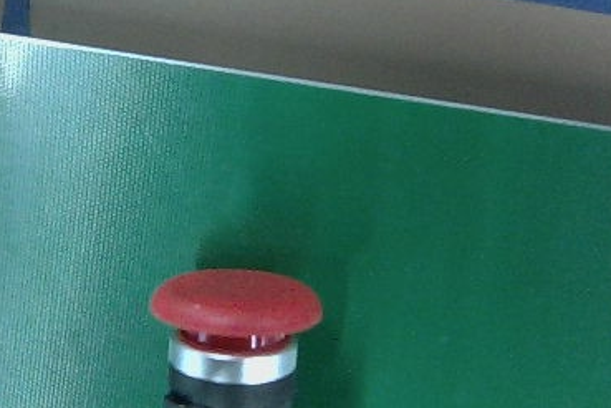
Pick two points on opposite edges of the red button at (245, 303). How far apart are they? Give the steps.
Real span: about 4.0 cm
Endpoints: (151, 300), (320, 307)
Apparent span = sqrt((320 - 151)^2 + (307 - 300)^2) = 169 px
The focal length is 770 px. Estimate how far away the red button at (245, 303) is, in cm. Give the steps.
Distance from the camera = focal length * real span / apparent span = 770 * 4.0 / 169 = 18.2 cm
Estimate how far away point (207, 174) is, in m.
0.195
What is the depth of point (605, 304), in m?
0.194
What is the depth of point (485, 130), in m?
0.191
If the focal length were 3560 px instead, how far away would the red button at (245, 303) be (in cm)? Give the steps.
Distance from the camera = focal length * real span / apparent span = 3560 * 4.0 / 169 = 84.3 cm
